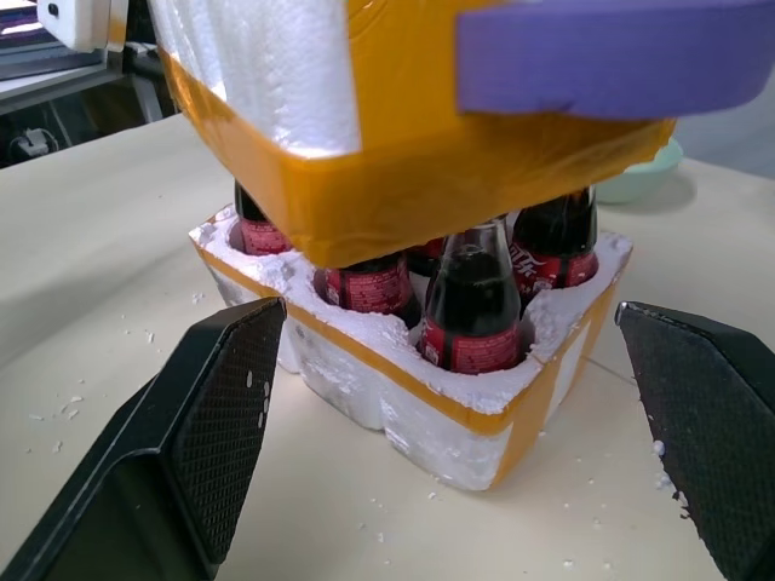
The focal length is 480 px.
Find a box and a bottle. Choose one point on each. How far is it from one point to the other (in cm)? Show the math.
Box: pixel (466, 429), depth ≈ 22.3 cm
Bottle: pixel (469, 335), depth ≈ 22.2 cm
Offset across the image ≈ 4.4 cm
Depth offset = 22.3 - 22.2 = 0.1 cm
Distance = √(offset across the image² + depth offset²) = √(4.4² + 0.1²) = 4.4 cm
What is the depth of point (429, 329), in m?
0.236
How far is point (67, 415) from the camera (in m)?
0.345
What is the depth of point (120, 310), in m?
0.430
